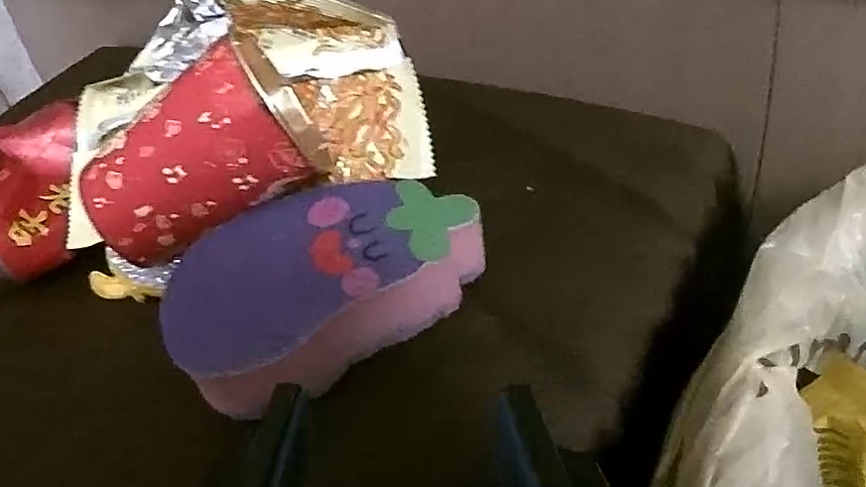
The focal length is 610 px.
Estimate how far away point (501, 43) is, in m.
0.30
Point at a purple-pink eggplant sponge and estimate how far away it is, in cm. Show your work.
Pixel: (304, 287)
Opposite edges: (177, 367), (459, 194)
Apparent size = √((459 - 177)² + (367 - 194)²) = 331 px
Physical size ≈ 10.7 cm
Distance from the camera = focal length · physical size / apparent size = 610 · 10.7 / 331 = 19.7 cm
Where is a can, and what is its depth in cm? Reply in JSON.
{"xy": [17, 206], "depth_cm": 25.4}
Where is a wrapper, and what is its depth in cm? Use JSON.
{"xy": [344, 88], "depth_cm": 24.8}
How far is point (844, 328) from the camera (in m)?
0.14
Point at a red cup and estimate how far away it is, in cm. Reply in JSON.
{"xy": [196, 177], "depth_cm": 19.8}
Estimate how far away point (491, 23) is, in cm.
29.4
